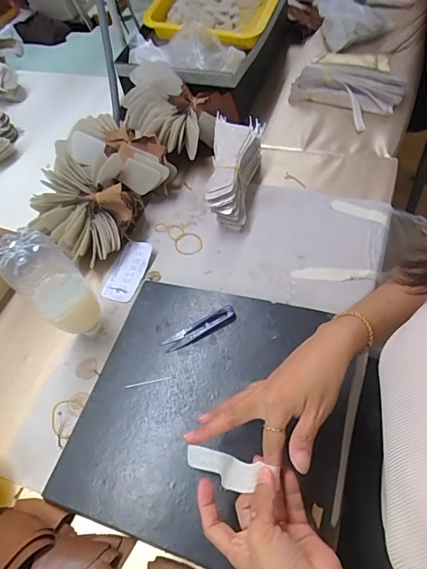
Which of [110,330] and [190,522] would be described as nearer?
[190,522]

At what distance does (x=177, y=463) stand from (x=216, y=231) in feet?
1.15

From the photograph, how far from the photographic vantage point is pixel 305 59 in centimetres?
87.4

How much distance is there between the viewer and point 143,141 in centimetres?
67.4

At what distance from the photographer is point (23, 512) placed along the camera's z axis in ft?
1.55

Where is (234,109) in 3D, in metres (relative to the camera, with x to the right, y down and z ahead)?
(0.037, -0.314, 0.747)

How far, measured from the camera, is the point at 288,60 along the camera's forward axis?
2.929 ft

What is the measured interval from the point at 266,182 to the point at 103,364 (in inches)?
15.50

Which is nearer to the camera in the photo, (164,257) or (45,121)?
(164,257)

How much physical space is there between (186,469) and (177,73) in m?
0.62

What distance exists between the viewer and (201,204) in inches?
27.70

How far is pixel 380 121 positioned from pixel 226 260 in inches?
15.95

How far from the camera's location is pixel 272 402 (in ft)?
1.22

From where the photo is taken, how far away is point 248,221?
65.3 cm

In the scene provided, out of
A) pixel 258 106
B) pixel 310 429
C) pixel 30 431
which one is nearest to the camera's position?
pixel 310 429

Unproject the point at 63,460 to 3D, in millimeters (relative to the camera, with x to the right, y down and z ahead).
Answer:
(-175, 205, 484)

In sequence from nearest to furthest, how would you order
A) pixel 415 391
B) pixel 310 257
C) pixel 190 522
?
pixel 415 391 < pixel 190 522 < pixel 310 257

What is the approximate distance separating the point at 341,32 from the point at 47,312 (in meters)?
0.81

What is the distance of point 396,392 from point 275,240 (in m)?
0.35

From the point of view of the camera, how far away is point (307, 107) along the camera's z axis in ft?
2.66

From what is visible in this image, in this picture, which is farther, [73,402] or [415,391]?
[73,402]

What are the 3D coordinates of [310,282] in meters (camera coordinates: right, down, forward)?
(0.136, -0.002, 0.583)

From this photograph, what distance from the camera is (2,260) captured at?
434mm
